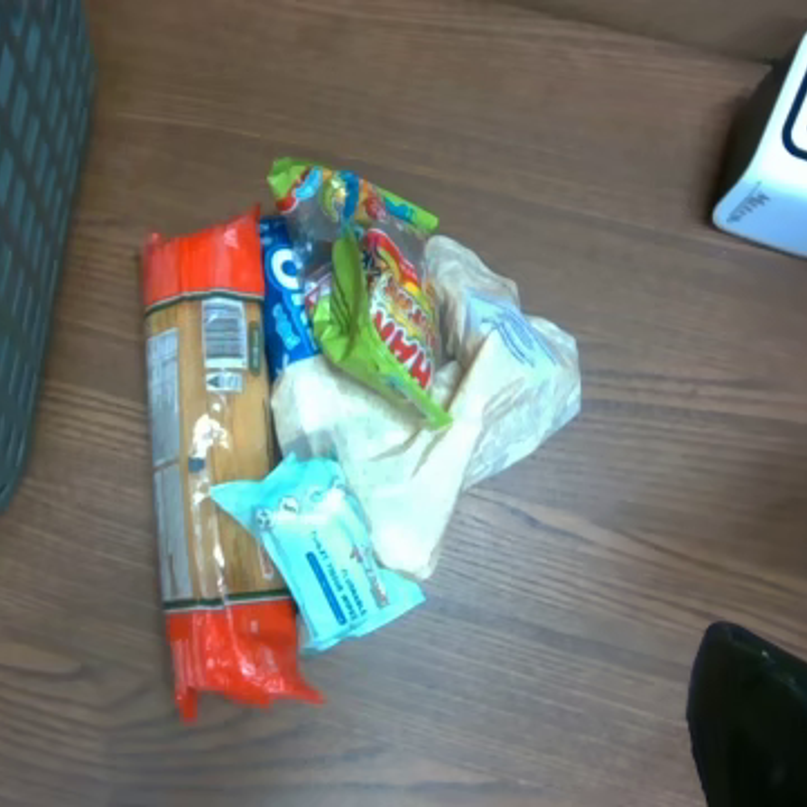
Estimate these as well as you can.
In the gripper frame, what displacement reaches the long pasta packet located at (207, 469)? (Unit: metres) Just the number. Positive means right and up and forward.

[-0.051, -0.142, +0.284]

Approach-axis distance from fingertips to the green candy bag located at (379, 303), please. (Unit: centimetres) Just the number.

31.0

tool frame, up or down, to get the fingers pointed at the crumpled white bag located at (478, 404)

down

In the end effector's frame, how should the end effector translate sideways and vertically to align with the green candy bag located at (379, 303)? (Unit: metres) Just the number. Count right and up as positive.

[+0.044, -0.053]

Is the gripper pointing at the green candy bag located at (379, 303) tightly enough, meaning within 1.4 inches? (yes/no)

no

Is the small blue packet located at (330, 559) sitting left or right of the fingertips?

right

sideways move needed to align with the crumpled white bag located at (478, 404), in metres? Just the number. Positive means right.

+0.103

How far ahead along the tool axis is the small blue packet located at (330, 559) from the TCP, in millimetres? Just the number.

252

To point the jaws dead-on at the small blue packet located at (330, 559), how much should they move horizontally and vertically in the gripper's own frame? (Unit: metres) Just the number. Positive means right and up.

[+0.018, -0.180]

